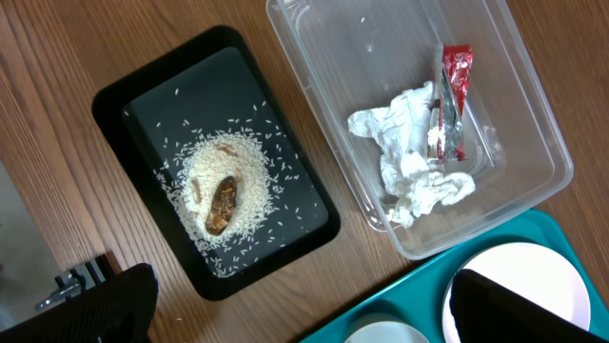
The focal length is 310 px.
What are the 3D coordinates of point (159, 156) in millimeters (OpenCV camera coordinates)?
(-177, -19, 373)

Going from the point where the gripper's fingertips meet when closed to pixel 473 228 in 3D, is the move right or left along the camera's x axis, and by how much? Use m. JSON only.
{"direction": "right", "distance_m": 0.163}

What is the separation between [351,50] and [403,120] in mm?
114

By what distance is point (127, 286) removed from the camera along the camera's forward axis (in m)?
0.080

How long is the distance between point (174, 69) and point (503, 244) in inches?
18.06

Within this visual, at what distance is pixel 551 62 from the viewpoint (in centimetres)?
39.1

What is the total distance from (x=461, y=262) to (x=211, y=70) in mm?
397

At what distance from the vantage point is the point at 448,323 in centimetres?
39.7

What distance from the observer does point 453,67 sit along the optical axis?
335 mm

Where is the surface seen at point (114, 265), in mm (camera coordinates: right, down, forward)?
(-239, 116, 383)

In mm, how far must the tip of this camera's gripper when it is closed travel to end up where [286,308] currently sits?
334

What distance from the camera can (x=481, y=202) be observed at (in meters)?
0.385

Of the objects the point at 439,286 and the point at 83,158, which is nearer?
the point at 83,158

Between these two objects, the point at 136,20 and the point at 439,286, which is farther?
the point at 439,286

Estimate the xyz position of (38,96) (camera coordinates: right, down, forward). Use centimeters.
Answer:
(-31.8, -9.0, 36.5)

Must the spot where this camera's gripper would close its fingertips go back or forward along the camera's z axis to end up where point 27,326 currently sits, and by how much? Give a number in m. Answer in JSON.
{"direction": "back", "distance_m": 0.037}

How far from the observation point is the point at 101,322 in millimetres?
70

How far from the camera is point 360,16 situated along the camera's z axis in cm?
37.3

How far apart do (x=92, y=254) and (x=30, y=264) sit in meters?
0.724

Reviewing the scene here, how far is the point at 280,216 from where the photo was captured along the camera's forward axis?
1.266 ft

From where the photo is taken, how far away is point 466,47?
0.333 m

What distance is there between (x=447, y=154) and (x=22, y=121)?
498mm

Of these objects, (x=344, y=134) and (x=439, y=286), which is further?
(x=439, y=286)

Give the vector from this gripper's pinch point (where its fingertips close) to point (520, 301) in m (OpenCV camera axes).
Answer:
(0.051, -0.004, -0.024)

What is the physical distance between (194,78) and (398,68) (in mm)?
247
